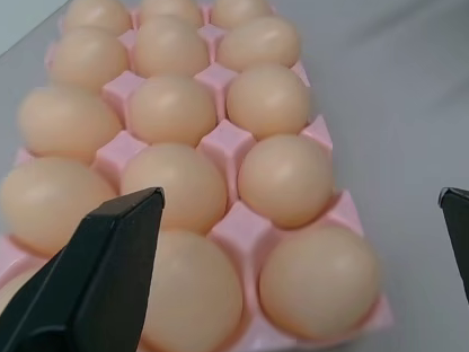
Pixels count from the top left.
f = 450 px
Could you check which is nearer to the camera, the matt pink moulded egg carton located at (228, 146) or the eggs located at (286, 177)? the eggs
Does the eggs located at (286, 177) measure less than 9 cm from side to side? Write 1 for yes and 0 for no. 1
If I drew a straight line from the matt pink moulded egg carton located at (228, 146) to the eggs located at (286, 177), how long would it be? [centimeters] 3.8 cm
